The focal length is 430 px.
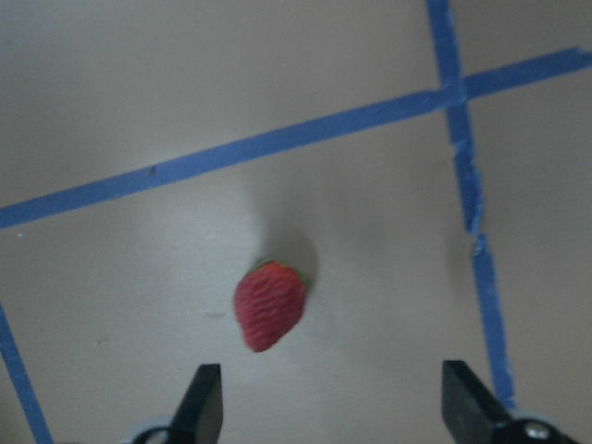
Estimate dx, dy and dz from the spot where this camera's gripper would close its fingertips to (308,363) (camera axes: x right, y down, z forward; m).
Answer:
(-0.007, 0.011, 0.051)

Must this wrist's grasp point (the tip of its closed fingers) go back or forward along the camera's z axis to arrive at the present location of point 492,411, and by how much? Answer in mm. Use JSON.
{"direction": "back", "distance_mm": 45}

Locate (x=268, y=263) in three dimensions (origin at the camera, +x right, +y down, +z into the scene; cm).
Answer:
(-1.3, 1.8, 20.0)

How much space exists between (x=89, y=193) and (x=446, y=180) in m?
0.16

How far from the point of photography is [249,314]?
186 millimetres

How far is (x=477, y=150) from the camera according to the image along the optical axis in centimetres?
18.8

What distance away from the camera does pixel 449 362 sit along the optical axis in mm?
146

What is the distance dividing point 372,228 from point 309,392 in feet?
0.29

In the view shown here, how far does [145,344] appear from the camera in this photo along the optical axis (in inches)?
8.42

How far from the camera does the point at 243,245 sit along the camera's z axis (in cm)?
20.2

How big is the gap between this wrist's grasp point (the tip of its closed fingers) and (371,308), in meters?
0.05

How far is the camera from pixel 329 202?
19.6cm

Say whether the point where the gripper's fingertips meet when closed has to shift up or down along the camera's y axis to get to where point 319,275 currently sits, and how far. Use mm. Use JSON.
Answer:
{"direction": "up", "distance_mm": 33}

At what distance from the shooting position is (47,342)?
0.22 m

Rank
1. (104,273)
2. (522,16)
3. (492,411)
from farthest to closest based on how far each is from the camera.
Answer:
1. (104,273)
2. (522,16)
3. (492,411)

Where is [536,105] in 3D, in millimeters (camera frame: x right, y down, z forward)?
(103, -50, 184)

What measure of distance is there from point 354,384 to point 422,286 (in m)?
0.06

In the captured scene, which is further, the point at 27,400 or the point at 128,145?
the point at 27,400

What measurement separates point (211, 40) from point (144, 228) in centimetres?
9.0

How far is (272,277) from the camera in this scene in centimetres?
19.1

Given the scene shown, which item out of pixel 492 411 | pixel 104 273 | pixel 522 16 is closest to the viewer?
pixel 492 411

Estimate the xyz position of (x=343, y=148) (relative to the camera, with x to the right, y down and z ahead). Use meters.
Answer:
(0.021, -0.033, 0.191)

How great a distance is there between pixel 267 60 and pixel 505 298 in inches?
6.01

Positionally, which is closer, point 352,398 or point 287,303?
point 287,303

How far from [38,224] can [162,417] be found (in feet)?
0.38

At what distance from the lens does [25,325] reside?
21.6 cm

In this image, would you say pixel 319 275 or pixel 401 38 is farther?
pixel 319 275
